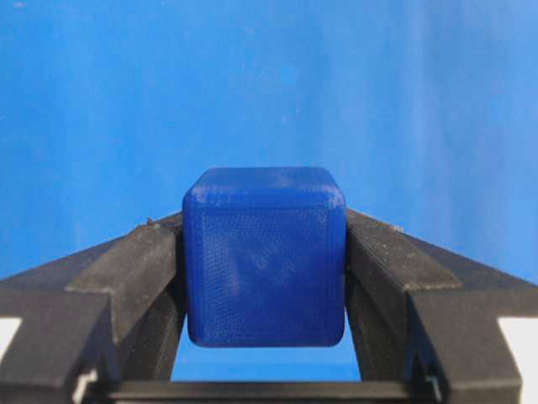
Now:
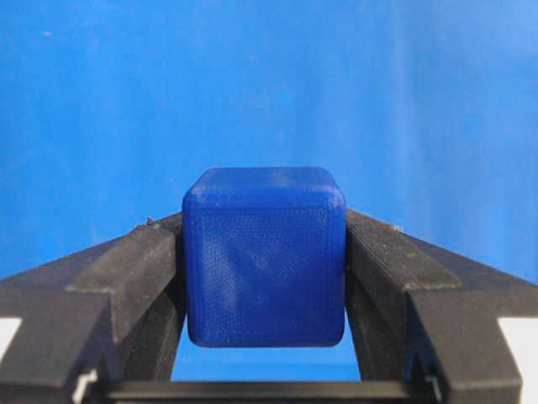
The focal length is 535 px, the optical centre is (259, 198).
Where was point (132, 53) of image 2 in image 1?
[116, 31]
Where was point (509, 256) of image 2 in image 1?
[534, 258]
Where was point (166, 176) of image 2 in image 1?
[155, 169]
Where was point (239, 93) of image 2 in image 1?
[236, 77]
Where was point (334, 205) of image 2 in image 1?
moved
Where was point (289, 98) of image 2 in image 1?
[293, 82]
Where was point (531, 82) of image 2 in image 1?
out of view
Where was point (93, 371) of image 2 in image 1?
on the gripper
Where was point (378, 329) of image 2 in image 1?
on the gripper
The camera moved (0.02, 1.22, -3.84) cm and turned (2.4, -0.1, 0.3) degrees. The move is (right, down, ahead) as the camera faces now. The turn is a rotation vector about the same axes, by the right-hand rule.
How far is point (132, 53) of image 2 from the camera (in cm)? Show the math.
Match in image 1: (116, 31)
Lens distortion: small
With the camera's turn undone = (116, 31) rotated by (-2.4, 0.1, -0.3) degrees = (118, 56)
Disparity in x = 118 − 132 = -14 px
Pixels from centre = 118 − 259 = -141 px
Depth = (focal length × move right − pixels from centre × move ahead) ÷ disparity = (535 × 0.02 − (-141) × (-3.84)) ÷ (-14) = (10.7 − 541.44) ÷ (-14) = -530.74 ÷ (-14) = 37.9 cm
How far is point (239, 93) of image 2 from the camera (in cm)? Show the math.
Match in image 1: (236, 77)
Lens distortion: small
With the camera's turn undone = (236, 77) rotated by (-2.4, 0.1, -0.3) degrees = (237, 100)
Disparity in y = 100 − 93 = 7 px, too small to triangulate
Depth by eye ≈ 37.8 cm
